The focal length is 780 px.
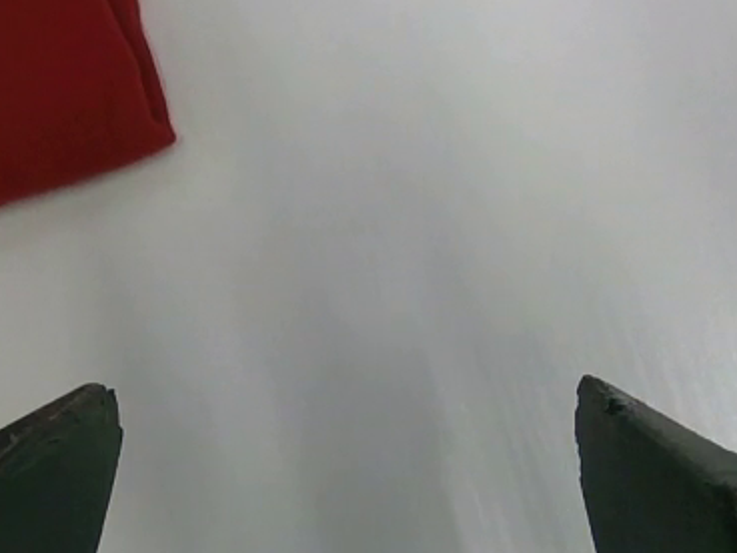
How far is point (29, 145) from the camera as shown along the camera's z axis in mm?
229

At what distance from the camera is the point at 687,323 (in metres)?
0.204

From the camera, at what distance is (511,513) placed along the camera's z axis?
0.658 feet

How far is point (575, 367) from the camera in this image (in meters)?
0.205

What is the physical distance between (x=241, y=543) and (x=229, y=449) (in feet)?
0.083

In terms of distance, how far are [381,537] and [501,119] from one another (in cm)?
11.8

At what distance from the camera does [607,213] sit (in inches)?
8.32

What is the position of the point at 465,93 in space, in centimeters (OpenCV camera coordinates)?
(2.7, -5.1, 22.3)

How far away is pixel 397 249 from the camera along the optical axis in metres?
0.217

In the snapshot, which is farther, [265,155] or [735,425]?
[265,155]

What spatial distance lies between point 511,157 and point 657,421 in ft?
0.369

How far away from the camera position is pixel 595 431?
0.447 ft

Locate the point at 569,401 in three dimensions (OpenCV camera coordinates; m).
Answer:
(0.052, 0.032, 0.204)

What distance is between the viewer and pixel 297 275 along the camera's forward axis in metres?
0.219

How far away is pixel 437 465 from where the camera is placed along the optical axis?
205 millimetres

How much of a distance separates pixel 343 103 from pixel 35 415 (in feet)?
0.447

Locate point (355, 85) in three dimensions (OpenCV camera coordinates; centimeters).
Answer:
(-0.4, -5.5, 22.7)

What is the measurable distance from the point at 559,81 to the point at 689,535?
0.490ft

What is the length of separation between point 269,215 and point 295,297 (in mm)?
25

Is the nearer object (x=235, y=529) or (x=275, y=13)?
(x=235, y=529)
